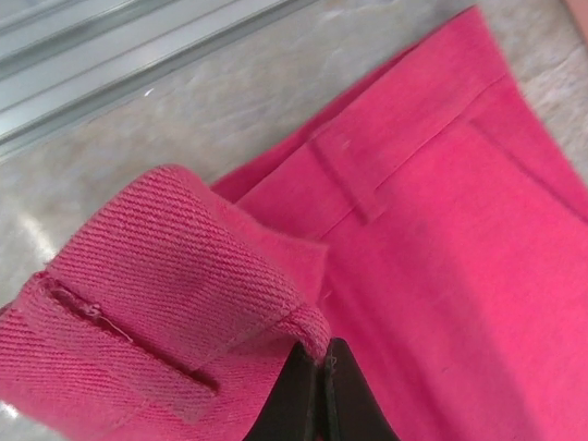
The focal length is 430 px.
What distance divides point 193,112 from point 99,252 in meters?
0.11

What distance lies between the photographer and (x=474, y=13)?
0.22 m

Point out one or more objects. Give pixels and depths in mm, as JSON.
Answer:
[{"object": "pants", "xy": [478, 278], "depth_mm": 238}]

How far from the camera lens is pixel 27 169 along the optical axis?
181 millimetres

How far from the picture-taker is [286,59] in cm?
20.3

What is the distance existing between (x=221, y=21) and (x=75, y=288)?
5.56 inches

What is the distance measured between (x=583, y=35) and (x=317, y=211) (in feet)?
0.63

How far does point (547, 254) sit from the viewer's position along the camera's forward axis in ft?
0.82

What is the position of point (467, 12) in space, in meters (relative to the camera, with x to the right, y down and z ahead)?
(0.093, -0.112, 0.223)

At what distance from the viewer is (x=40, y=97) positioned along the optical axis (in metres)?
0.18

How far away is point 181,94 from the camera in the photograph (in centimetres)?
19.3

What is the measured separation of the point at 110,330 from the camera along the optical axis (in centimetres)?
11.3

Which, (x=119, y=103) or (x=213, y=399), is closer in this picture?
(x=213, y=399)

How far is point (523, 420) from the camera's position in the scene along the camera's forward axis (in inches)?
10.07

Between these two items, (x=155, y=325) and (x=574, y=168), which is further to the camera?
(x=574, y=168)

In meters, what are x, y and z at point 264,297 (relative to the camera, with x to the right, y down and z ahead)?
(-0.007, 0.019, 0.107)

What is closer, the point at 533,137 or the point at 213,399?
the point at 213,399

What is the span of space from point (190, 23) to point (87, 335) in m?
0.14
